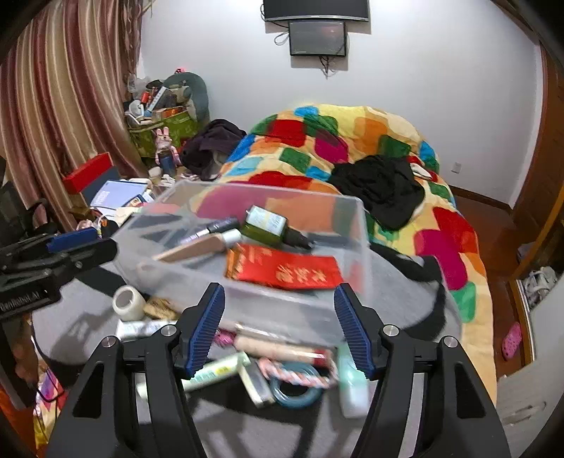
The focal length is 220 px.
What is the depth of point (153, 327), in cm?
17.5
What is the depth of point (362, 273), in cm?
16.8
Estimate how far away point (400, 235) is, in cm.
49.4
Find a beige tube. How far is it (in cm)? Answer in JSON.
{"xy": [197, 250], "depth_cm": 25.9}
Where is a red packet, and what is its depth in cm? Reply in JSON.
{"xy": [286, 269], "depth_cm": 24.2}
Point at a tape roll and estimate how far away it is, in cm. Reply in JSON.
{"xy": [127, 302], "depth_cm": 19.3}
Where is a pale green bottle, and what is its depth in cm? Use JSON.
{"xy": [352, 388], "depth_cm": 13.7}
